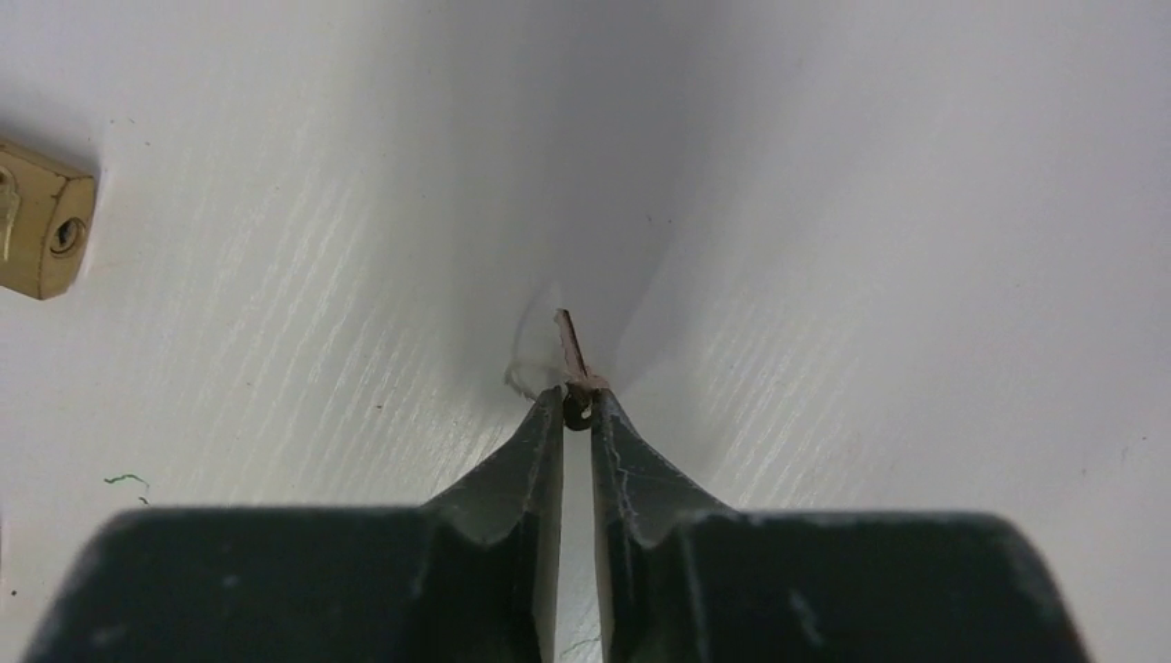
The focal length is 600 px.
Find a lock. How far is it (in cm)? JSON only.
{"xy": [46, 189], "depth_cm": 12.3}
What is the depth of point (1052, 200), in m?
0.14
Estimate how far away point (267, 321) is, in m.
0.14
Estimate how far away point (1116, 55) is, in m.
0.13
